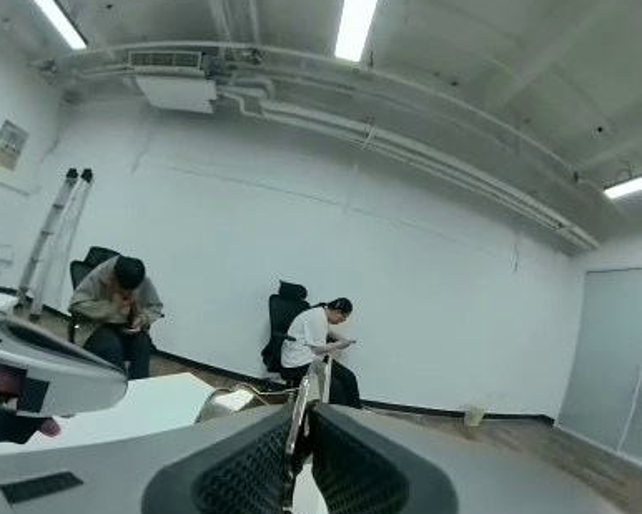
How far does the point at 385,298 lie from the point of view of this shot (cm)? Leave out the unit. 266.7
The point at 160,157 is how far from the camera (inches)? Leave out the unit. 99.1
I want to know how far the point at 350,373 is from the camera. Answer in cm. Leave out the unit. 203.4
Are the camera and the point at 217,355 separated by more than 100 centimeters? Yep
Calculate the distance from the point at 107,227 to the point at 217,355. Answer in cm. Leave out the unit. 195.4
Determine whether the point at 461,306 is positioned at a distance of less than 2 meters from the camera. Nope
